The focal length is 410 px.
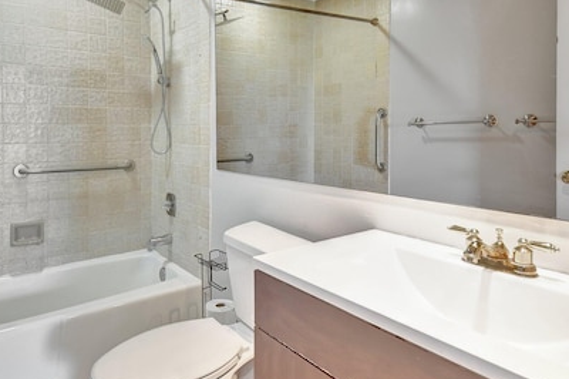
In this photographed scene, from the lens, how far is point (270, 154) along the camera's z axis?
186cm

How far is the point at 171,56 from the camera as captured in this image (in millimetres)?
2458

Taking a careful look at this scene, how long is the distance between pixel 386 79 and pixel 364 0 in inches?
11.5

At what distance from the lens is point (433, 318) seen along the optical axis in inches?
27.8

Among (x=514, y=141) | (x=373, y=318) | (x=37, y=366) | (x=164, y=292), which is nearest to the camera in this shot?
(x=373, y=318)

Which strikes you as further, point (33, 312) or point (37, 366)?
point (33, 312)

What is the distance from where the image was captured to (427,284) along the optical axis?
1.03 m

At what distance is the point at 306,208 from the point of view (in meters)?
1.61

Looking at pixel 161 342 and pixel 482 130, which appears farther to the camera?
pixel 161 342

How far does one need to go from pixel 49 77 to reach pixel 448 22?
85.3 inches

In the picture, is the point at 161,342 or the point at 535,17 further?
the point at 161,342

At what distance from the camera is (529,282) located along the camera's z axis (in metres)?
0.88

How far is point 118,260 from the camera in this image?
2605mm

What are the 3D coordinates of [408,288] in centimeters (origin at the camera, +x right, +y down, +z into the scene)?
(30, 24, 103)

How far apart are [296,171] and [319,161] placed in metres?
0.14

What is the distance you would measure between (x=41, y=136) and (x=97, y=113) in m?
0.35

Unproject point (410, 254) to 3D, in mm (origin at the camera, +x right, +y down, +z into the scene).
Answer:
(317, 164, 1080)

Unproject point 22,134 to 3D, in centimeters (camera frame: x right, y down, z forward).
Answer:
(-151, -32, 223)

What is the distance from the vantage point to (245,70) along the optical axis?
1.95m

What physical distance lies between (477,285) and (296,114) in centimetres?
103

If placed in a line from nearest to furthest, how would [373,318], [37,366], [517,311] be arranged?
[373,318], [517,311], [37,366]

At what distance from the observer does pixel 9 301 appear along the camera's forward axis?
7.23ft

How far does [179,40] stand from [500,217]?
6.48ft
